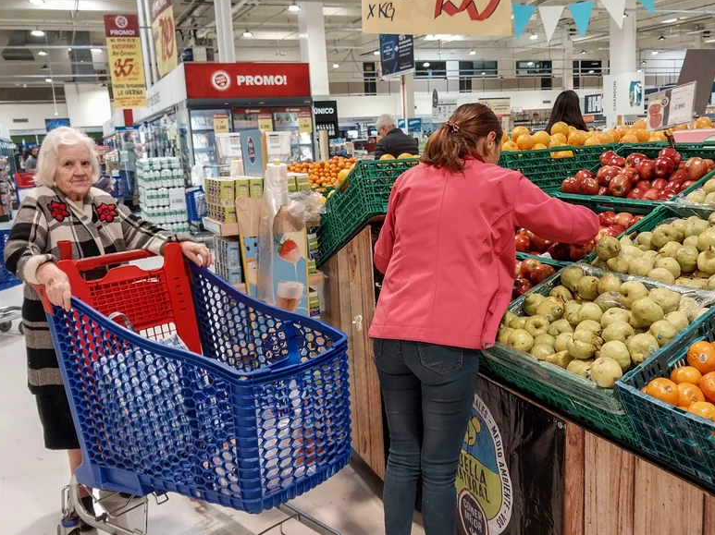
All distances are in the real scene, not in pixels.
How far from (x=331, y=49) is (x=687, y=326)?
26399 mm

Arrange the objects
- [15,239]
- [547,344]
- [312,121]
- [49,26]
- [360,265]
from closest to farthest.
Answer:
1. [547,344]
2. [15,239]
3. [360,265]
4. [312,121]
5. [49,26]

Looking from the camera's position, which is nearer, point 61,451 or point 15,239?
point 15,239

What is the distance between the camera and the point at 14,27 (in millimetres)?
20723

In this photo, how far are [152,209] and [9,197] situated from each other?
10.9 m

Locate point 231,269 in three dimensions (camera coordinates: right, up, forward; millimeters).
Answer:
(-671, -10, 3621)

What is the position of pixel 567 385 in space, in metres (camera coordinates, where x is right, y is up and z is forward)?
(0.58, -0.32, 1.81)

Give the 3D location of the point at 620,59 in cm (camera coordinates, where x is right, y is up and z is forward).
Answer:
(671, 532, 1679)

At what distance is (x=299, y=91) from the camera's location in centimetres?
1124

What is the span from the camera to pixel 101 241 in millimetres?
2807

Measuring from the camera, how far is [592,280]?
217 cm

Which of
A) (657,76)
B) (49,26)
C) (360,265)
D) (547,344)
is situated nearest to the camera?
(547,344)

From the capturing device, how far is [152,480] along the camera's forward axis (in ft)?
7.03

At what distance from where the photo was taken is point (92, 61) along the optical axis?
1026 inches

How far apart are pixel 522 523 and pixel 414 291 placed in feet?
2.76

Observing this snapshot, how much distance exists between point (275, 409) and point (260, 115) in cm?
963

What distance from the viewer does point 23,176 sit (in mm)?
23171

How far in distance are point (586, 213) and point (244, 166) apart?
244cm

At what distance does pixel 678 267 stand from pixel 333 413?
4.02 ft

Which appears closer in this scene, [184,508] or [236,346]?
[236,346]

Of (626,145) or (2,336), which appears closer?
(626,145)

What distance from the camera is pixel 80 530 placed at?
2.88 metres

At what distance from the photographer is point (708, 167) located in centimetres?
283
